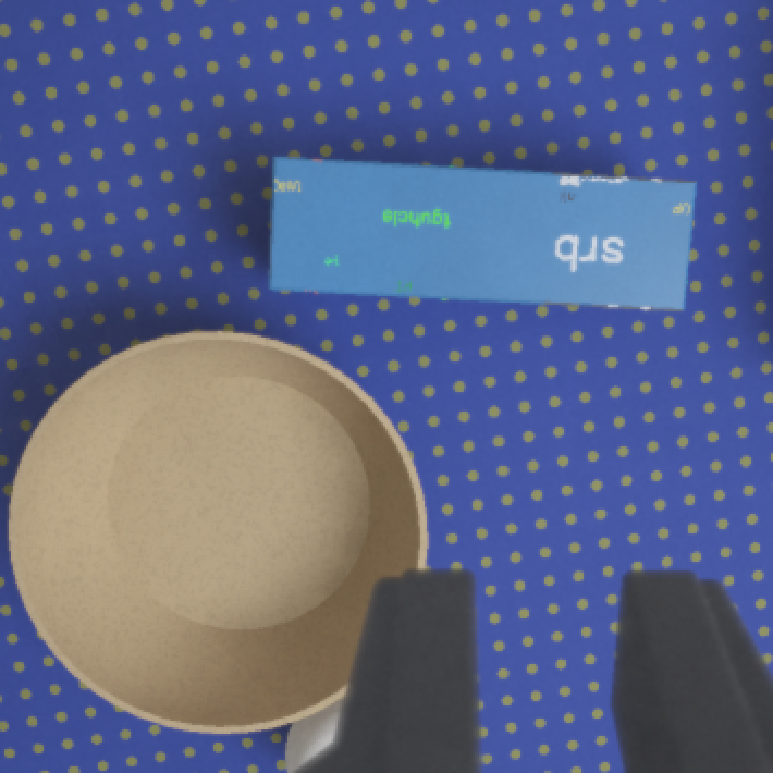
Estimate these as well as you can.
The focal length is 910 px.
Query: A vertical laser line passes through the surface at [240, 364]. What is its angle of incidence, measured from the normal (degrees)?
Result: about 58°
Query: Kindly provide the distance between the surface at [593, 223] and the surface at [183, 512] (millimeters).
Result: about 163 mm
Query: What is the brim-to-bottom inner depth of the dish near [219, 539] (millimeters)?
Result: about 36 mm
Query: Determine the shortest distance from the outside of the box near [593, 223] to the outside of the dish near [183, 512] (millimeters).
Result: about 14 mm
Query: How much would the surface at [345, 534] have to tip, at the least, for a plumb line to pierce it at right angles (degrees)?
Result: about 0°
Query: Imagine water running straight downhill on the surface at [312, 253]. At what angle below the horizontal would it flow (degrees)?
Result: about 0°
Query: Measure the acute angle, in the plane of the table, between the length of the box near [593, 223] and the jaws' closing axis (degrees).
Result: about 4°
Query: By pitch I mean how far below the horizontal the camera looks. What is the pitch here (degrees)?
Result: about 82°
